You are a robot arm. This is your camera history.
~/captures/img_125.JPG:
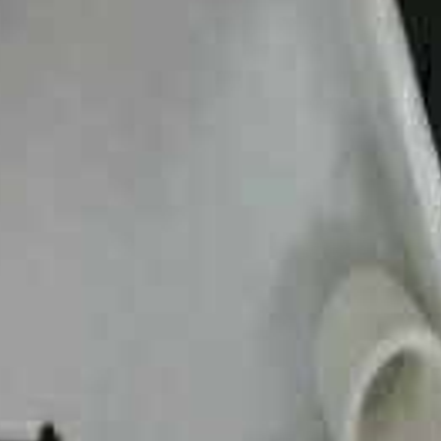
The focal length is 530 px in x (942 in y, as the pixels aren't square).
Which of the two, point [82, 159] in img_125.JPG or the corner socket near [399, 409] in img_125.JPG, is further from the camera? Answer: corner socket near [399, 409] in img_125.JPG
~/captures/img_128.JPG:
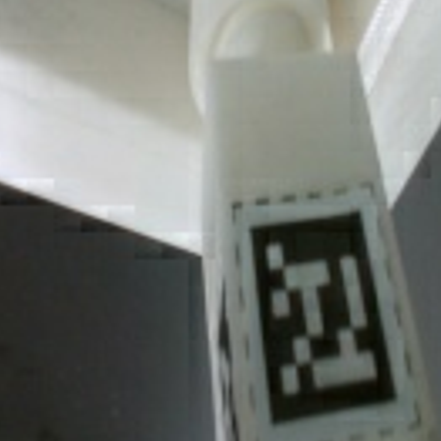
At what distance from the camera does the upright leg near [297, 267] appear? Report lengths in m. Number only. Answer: 0.086
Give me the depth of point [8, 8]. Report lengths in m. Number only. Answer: 0.125
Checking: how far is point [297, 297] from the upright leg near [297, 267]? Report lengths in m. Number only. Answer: 0.003
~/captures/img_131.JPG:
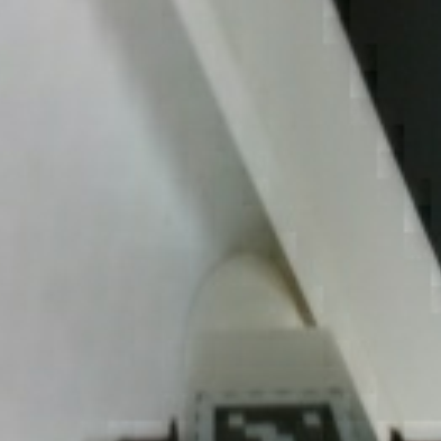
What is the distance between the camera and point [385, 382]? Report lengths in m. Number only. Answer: 0.133
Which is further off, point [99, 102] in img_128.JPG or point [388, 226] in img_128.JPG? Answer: point [99, 102] in img_128.JPG
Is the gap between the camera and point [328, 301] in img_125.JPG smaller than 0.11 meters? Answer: no
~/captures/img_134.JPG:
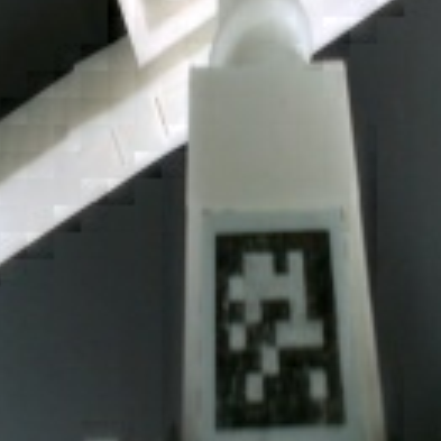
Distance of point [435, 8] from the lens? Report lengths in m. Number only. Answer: 0.253
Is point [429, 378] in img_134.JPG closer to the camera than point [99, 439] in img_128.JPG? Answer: no
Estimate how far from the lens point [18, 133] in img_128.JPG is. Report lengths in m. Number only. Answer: 0.134
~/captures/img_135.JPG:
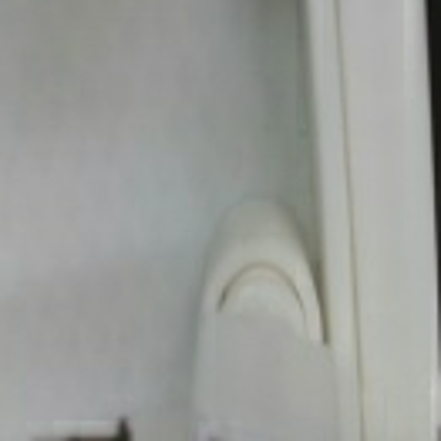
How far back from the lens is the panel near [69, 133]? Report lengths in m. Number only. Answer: 0.159
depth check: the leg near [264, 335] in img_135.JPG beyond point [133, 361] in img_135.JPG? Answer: no
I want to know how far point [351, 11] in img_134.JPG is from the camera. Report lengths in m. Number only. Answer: 0.213
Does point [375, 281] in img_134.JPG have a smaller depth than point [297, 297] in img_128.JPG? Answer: no
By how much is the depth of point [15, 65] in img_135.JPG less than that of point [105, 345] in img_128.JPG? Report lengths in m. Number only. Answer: 0.082
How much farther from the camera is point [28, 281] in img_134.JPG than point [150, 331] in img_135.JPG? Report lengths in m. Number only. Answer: 0.109
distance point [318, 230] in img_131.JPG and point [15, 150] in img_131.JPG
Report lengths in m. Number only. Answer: 0.078
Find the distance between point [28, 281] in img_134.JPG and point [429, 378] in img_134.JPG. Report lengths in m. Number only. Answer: 0.255
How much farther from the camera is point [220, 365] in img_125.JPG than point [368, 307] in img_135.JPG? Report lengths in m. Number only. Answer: 0.024
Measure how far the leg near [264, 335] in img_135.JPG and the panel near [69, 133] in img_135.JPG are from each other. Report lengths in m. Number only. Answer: 0.088
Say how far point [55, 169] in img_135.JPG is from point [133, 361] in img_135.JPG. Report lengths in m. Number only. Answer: 0.041
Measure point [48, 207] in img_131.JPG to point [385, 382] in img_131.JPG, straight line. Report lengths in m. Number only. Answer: 0.091
